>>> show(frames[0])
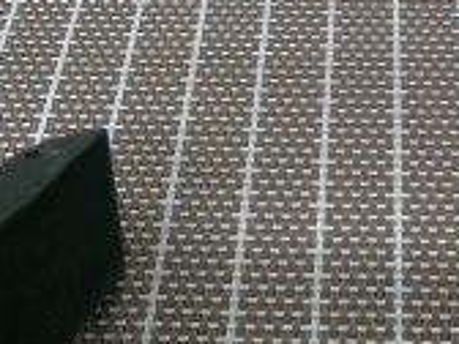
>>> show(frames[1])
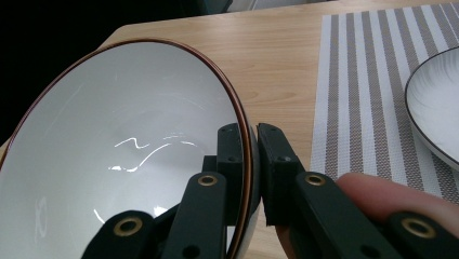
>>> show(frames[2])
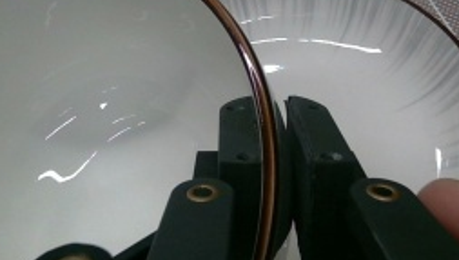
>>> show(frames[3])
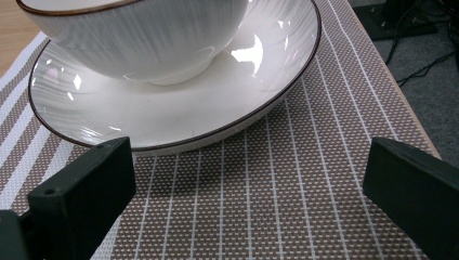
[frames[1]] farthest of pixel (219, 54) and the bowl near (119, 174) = pixel (219, 54)
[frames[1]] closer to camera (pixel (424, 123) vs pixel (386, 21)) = pixel (424, 123)
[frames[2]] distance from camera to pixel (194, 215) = 6 cm
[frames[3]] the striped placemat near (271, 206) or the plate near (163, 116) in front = the striped placemat
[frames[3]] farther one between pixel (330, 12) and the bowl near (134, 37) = pixel (330, 12)
